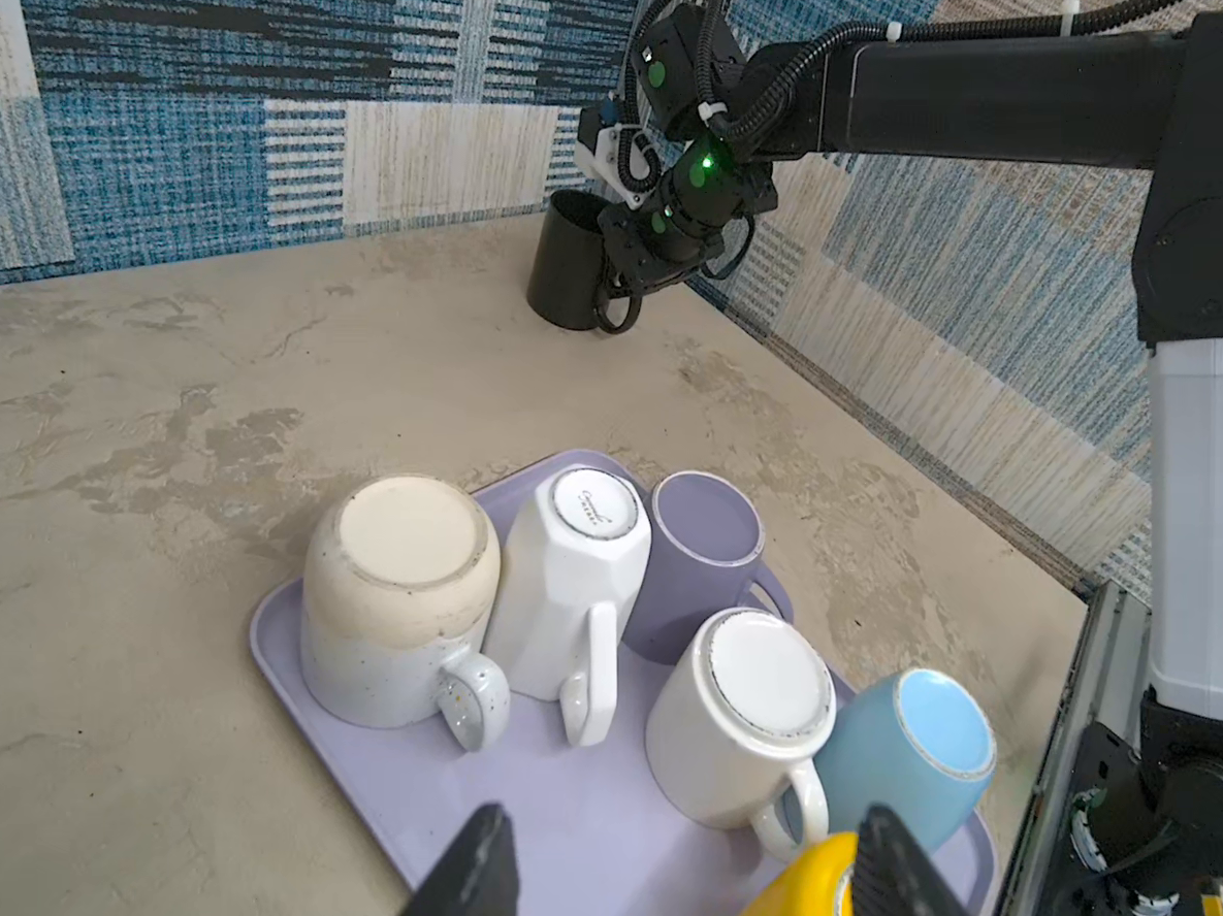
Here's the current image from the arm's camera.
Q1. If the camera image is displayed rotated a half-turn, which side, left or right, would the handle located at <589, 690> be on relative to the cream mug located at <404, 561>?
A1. Left.

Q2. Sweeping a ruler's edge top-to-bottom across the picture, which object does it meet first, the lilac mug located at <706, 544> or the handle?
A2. The lilac mug.

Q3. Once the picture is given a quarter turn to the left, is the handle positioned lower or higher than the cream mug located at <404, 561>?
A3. Higher.

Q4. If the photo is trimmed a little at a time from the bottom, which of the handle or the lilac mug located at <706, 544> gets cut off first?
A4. The handle.

